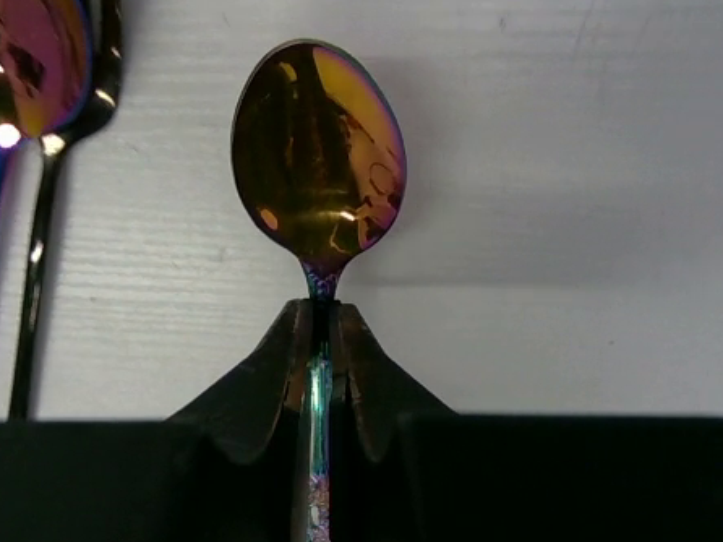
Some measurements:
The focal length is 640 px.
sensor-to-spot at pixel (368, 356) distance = 10.7 cm
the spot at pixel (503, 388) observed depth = 17.6 cm
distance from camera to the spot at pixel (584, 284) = 16.2 cm
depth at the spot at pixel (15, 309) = 16.3 cm
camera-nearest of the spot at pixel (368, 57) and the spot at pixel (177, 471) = The spot at pixel (177, 471)
